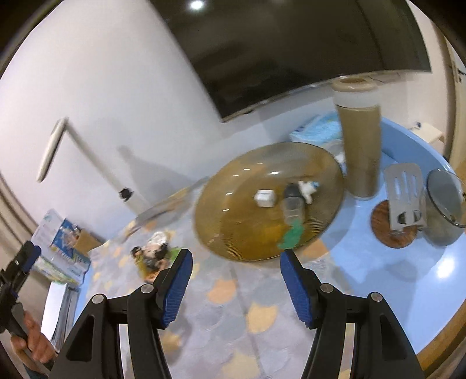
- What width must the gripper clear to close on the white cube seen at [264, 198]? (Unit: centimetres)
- 4.3 cm
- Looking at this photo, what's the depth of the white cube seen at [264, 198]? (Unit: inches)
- 13.6 in
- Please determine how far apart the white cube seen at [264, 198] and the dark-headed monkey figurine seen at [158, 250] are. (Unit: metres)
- 0.259 m
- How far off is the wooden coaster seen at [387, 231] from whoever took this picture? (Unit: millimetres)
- 203 mm
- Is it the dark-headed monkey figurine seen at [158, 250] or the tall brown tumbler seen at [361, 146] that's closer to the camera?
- The tall brown tumbler
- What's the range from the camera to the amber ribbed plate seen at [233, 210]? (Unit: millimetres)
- 380 mm
